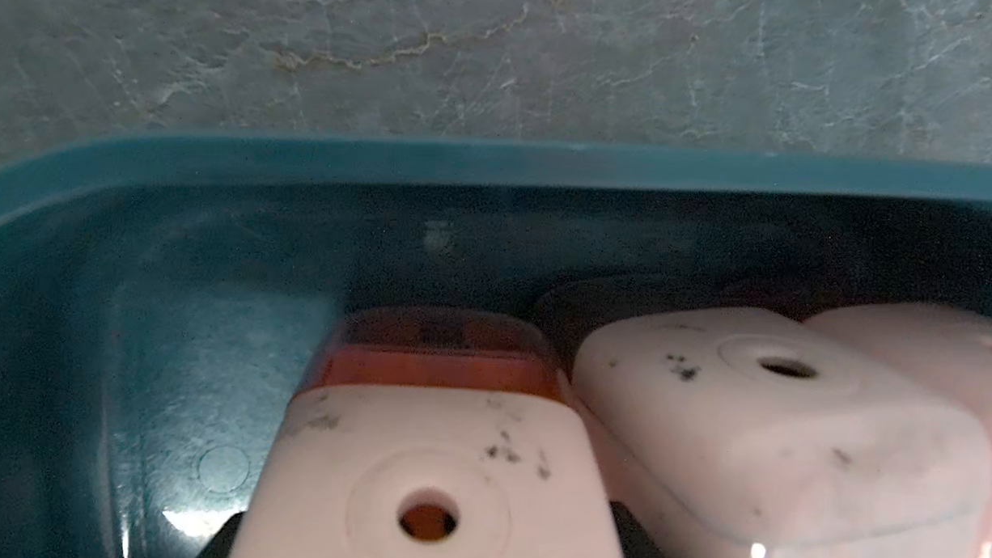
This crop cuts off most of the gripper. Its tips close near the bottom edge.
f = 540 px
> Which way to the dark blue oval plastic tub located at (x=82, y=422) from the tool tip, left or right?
left
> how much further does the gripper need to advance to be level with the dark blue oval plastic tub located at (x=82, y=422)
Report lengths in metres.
0.032
